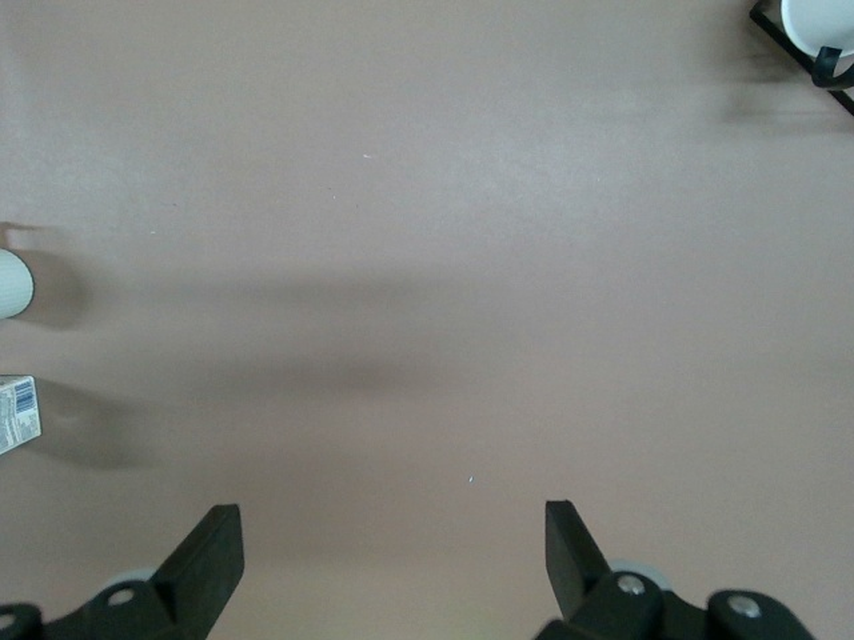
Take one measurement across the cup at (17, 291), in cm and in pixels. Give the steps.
Actual size ≈ 6.2 cm
Endpoints: (17, 256), (17, 314)
Size in the image = 314 - 256 = 58 px
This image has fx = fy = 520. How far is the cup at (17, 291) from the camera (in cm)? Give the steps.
Distance = focal length * actual size / size in the image = 520 * 6.2 / 58 = 55.6 cm
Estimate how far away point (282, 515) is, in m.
0.61
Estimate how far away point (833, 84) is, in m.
0.44
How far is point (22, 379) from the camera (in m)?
0.57
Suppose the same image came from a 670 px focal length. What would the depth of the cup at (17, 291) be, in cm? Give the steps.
Distance = focal length * actual size / size in the image = 670 * 6.2 / 58 = 71.6 cm
